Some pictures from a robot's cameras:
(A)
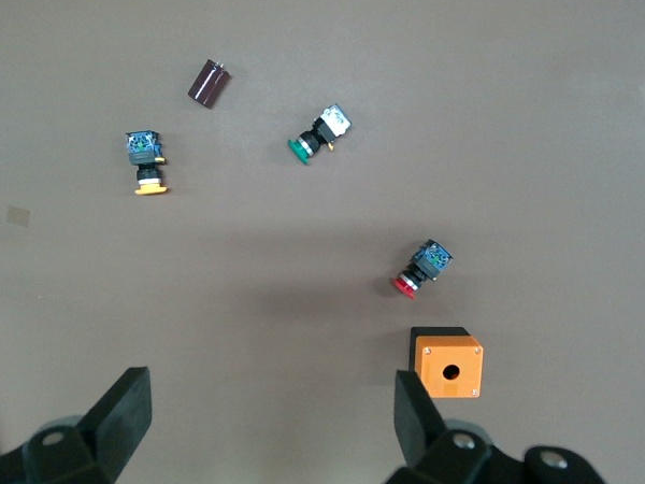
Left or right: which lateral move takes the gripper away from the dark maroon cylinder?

Right.

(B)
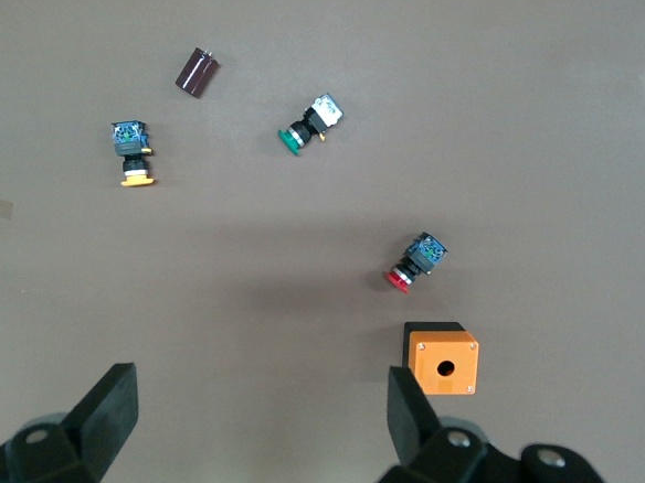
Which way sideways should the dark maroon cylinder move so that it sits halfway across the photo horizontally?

Right.

